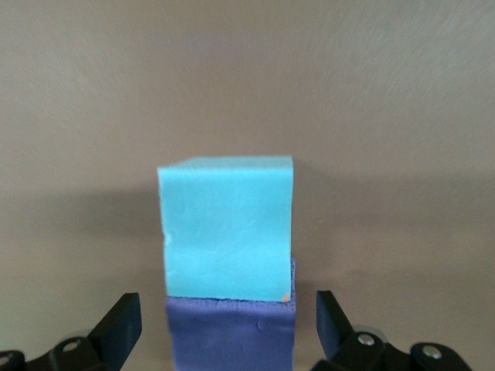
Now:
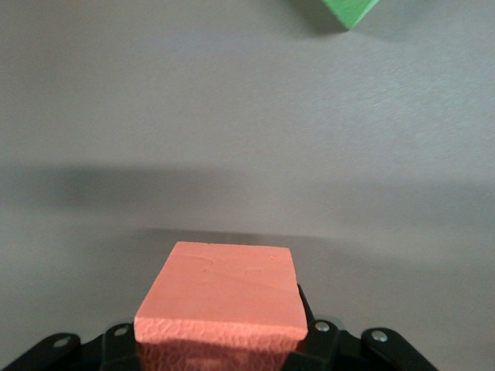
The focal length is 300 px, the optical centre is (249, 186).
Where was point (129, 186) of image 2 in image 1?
out of view
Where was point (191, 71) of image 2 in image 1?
out of view
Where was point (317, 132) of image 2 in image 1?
out of view
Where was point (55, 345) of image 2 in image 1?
on the gripper
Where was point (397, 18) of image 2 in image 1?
out of view
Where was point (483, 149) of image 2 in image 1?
out of view
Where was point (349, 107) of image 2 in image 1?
out of view
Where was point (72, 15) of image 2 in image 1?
out of view
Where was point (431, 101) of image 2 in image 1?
out of view
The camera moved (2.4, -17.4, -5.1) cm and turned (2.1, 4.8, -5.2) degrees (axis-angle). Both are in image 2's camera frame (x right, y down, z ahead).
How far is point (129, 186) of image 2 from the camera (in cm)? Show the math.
Same point in image 1: out of view, so can't triangulate
Estimated depth: about 21.0 cm
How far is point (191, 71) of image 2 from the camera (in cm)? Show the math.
Same point in image 1: out of view, so can't triangulate
Estimated depth: about 19.7 cm
